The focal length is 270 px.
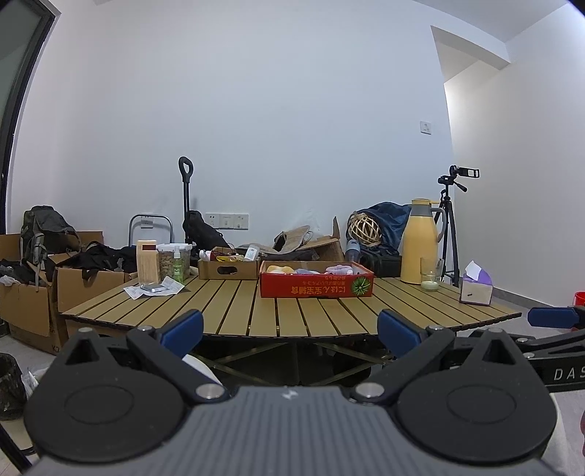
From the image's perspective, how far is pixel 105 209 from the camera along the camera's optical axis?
1453 mm

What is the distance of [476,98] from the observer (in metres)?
2.216

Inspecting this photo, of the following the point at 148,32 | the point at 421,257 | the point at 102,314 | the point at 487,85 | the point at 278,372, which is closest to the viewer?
the point at 102,314

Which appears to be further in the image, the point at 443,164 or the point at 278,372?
the point at 443,164

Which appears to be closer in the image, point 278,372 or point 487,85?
point 278,372

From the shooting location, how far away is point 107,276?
0.897m

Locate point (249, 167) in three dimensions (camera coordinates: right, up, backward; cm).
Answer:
(-24.5, 44.1, -152.7)

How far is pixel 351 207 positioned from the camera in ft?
5.210

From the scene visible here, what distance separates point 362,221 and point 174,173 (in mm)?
1122

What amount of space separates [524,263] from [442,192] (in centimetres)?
133.3

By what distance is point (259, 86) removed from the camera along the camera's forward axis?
1.487 meters

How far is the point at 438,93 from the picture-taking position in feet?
5.184

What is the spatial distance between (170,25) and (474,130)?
3.091 m

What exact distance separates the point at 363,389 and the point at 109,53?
2395 mm

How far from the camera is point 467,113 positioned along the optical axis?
7.906ft

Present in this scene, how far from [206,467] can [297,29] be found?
2.088 metres

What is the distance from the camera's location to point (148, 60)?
138.5cm

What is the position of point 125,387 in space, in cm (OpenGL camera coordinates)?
(-4.2, -3.6, -5.2)

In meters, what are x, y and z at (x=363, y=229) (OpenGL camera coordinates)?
(0.391, 0.082, -1.444)

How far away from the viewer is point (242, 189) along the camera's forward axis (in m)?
1.534

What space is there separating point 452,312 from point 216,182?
136.2 centimetres

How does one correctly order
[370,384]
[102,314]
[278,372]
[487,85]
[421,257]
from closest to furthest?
[370,384] < [102,314] < [278,372] < [421,257] < [487,85]
